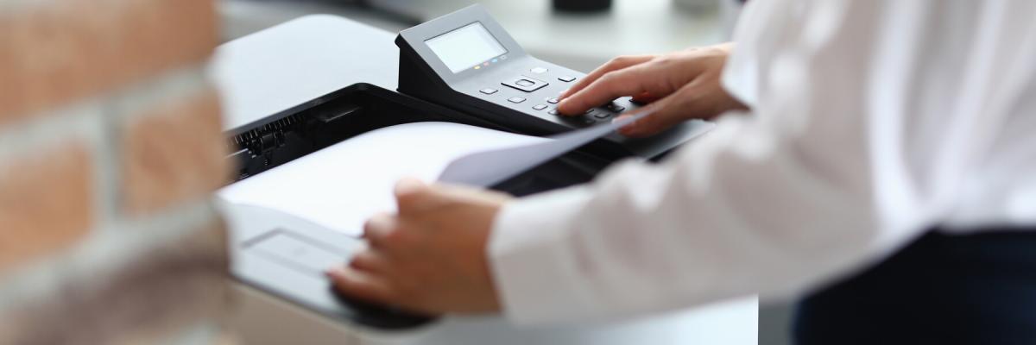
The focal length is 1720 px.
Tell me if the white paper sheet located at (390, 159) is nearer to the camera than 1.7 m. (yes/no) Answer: Yes.
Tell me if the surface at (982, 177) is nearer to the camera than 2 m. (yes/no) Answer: Yes.
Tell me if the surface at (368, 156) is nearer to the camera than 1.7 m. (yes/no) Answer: Yes.
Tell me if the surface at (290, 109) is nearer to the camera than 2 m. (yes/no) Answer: Yes.
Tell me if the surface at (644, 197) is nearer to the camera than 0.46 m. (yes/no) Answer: No.
